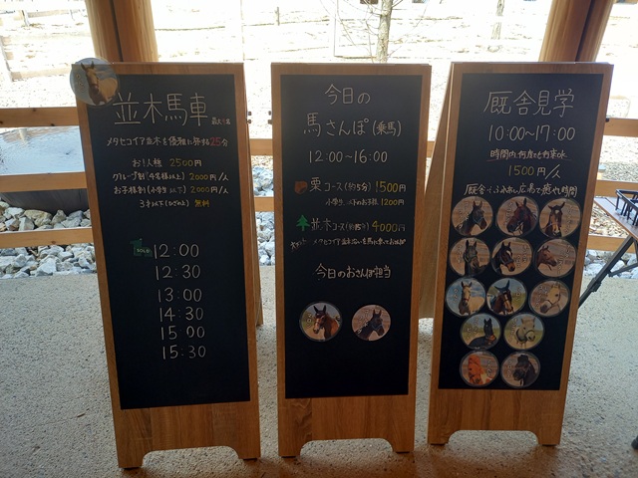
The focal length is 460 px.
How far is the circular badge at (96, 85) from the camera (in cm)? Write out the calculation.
Opposite edges: (69, 82), (118, 82)
Actual size ≈ 13.1 cm
Apparent size = 118 − 69 = 49 px
Depth = focal length × actual size / apparent size = 460 × 13.1 / 49 = 123.0 cm
